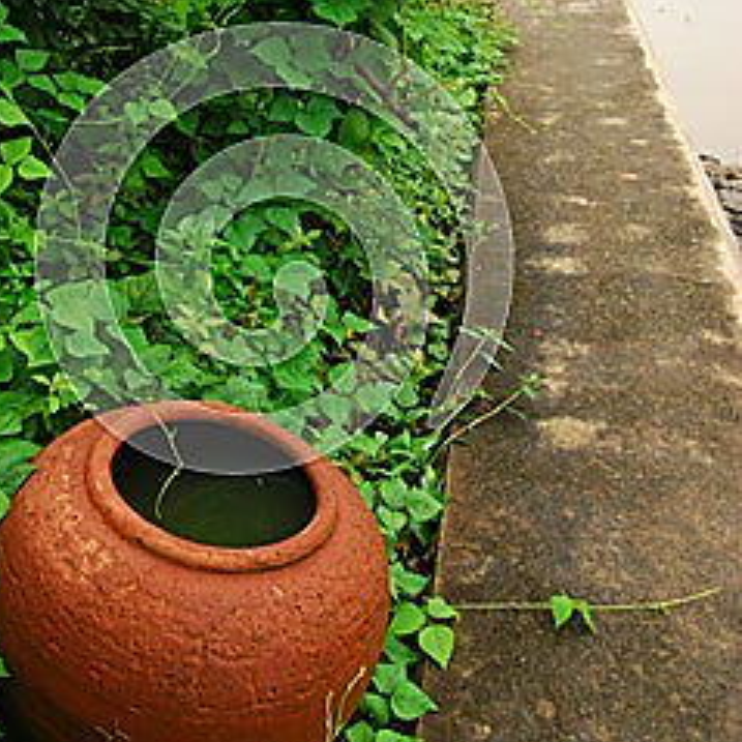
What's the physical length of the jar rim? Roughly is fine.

34 cm

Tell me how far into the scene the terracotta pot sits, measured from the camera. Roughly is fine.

184 cm

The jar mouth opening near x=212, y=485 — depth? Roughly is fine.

205 cm

